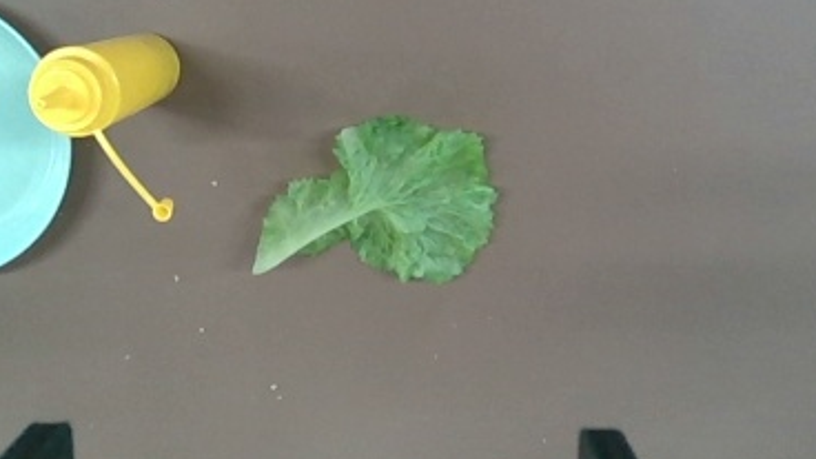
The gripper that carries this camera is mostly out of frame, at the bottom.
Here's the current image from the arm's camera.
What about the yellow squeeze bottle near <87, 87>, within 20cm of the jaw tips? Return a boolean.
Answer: False
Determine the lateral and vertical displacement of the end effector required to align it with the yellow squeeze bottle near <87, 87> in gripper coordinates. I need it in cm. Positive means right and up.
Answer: [-14.1, 5.3]
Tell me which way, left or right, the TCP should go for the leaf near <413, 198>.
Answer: right
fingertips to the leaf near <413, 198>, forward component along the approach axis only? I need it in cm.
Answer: 41.8
